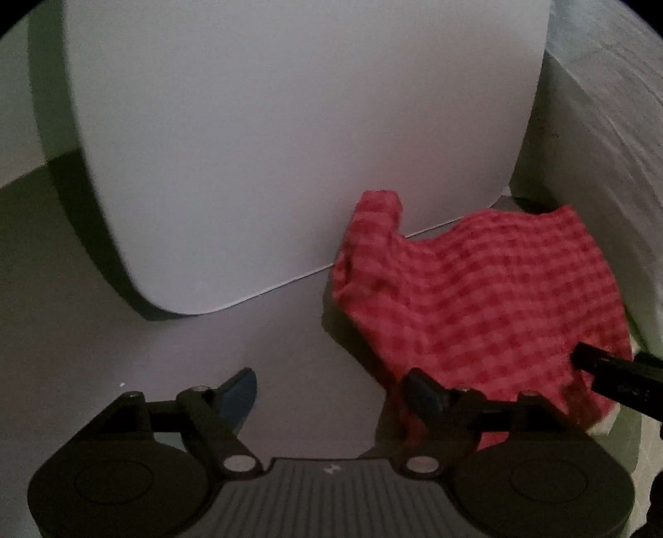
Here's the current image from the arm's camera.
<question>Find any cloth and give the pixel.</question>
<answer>(476, 298)</answer>
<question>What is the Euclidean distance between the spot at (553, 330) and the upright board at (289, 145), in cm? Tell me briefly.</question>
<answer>Around 19.6 cm.</answer>
